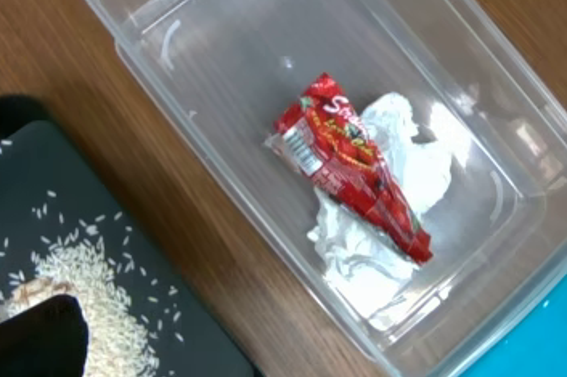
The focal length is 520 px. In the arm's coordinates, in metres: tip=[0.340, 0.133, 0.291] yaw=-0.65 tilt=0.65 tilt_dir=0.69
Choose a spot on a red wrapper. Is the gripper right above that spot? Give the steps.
Red wrapper: at (326, 146)
Going straight down, the gripper lands at: (265, 255)
Offset right in the picture ≈ 0.034 m
Offset up in the picture ≈ 0.072 m
Picture right, in the arm's axes = (cos(yaw), sin(yaw)) = (cos(-0.65), sin(-0.65)) = (0.796, -0.605)
Picture up, in the arm's axes = (-sin(yaw), cos(yaw)) = (0.605, 0.796)
Move = offset right · picture right + offset up · picture up = 0.034 · (0.796, -0.605) + 0.072 · (0.605, 0.796) = (0.071, 0.037) m
New position = tip + move = (0.340, 0.133) + (0.071, 0.037) = (0.411, 0.170) m
Length of the move = √(0.071² + 0.037²) = 0.080 m
Lined up (within 0.02 m)? 0.080 ≥ 0.02, so no
